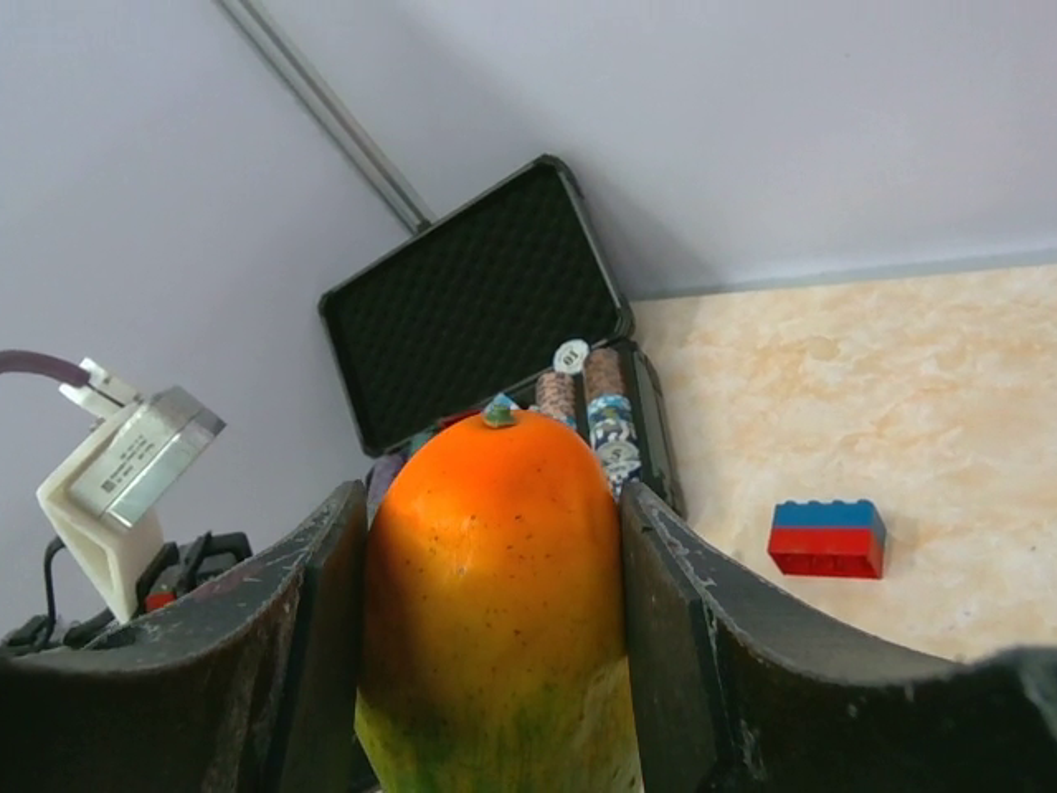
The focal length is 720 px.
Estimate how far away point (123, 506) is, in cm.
21.9
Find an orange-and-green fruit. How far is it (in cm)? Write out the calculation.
Location: (492, 702)
Edges: (365, 599), (621, 599)
Size in pixels = 621 - 365 = 256 px
Actual size ≈ 4.3 cm
Depth = focal length · actual size / size in pixels = 720 · 4.3 / 256 = 12.1 cm
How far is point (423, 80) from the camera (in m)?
0.750
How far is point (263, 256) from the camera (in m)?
0.803
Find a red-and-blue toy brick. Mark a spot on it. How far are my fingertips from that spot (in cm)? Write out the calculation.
Where the fingertips would meet: pixel (501, 500), depth ≈ 14.9 cm
Red-and-blue toy brick: pixel (828, 536), depth ≈ 45.5 cm
Forward = object depth - fingertip depth = 45.5 - 14.9 = 30.6 cm
Right of the fingertips ≈ 20.0 cm
Down from the fingertips ≈ 6.6 cm
Total distance = √(forward² + right² + down²) = √(30.6² + 20.0² + 6.6²) = 37.1 cm
